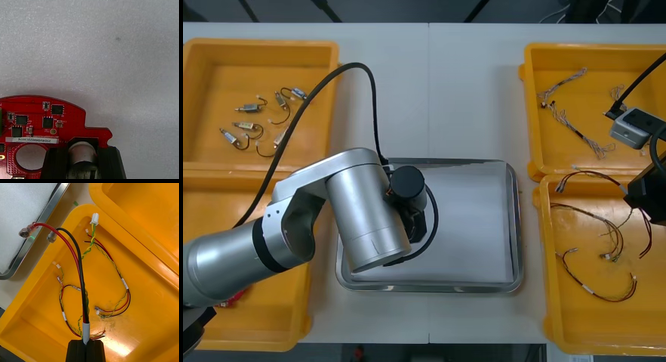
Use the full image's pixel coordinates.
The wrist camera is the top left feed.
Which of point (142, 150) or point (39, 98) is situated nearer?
point (39, 98)

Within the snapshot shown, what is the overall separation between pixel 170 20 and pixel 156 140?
0.280ft

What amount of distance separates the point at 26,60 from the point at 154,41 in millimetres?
75

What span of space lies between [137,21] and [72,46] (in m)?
0.039

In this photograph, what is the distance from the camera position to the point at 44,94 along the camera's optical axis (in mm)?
120

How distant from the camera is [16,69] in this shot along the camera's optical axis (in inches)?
4.36

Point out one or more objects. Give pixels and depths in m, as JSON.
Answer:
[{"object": "metal tray", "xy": [93, 7], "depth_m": 0.099}, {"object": "circuit board", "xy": [44, 116], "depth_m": 0.108}]

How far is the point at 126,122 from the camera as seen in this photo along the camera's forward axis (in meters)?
0.136

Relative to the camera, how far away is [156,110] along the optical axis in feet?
0.439

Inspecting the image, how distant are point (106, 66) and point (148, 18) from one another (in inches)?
1.43

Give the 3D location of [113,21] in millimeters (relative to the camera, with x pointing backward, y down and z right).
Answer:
(-103, -38, 13)

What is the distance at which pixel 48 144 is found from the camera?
11.4cm

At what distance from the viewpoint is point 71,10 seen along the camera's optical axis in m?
0.098

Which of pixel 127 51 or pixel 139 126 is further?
pixel 139 126

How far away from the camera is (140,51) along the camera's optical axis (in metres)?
0.113

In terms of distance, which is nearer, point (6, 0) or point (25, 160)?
point (6, 0)

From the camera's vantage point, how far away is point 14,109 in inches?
4.16

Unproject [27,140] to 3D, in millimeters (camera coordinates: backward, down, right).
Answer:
(-113, 28, -35)
